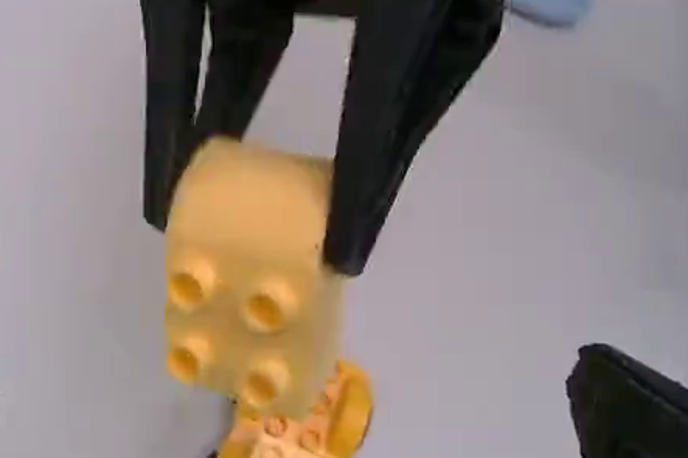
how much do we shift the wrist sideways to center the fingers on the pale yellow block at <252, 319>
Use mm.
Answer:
5 mm to the left
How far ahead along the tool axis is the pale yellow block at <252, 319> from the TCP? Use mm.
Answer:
15 mm
